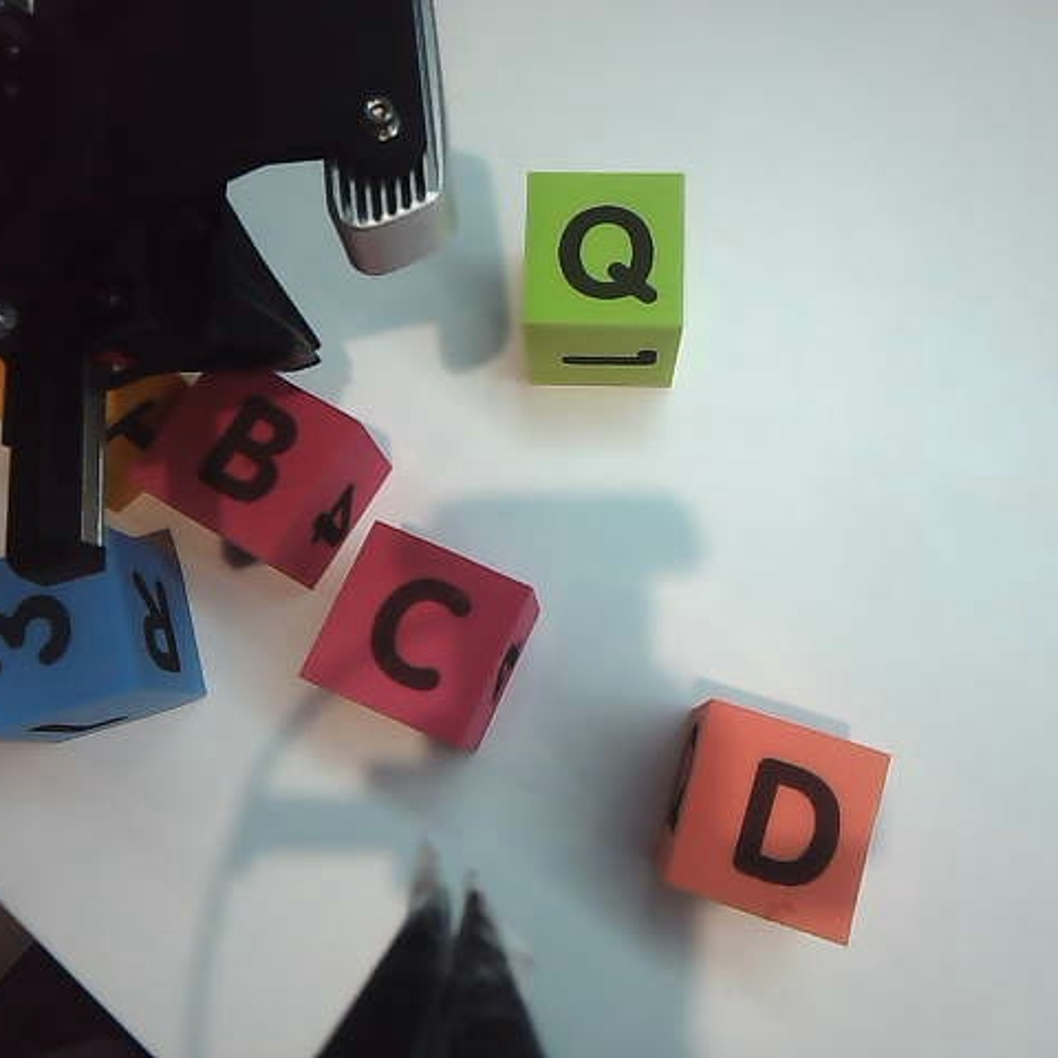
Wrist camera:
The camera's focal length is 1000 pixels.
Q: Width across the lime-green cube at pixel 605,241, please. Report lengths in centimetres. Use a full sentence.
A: The true width of the lime-green cube at pixel 605,241 is 4.8 cm.
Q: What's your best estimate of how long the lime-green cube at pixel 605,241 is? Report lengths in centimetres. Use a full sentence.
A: From one end to the other, the lime-green cube at pixel 605,241 is roughly 6.8 cm.
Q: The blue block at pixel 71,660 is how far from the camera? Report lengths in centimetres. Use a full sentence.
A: The distance from the camera to the blue block at pixel 71,660 is 28.6 cm.
